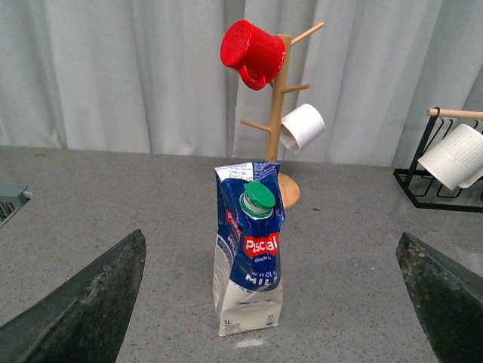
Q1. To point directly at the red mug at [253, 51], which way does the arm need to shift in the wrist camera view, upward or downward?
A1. up

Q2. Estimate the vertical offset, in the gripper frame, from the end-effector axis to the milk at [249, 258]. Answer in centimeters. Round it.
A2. down by 12 centimeters

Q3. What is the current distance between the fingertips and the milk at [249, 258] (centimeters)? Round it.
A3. 17 centimeters

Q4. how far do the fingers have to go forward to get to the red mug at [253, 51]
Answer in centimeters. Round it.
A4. 36 centimeters

